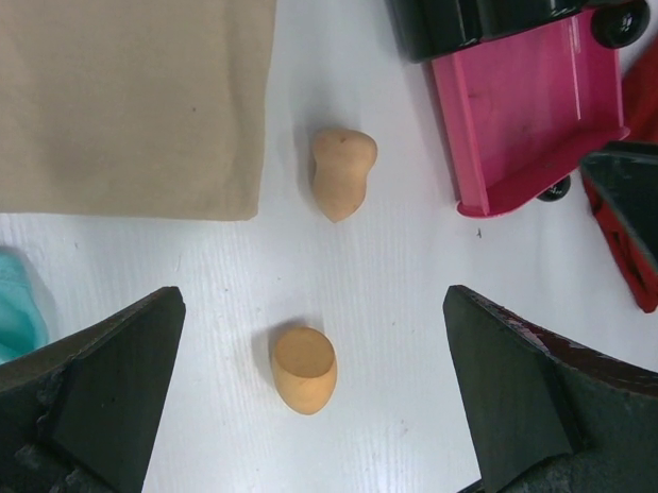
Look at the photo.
the beige cloth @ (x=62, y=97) lateral offset from the fingertips: 4 inches left
the beige cloth offset from the gripper tips along pointing direction: 4 inches
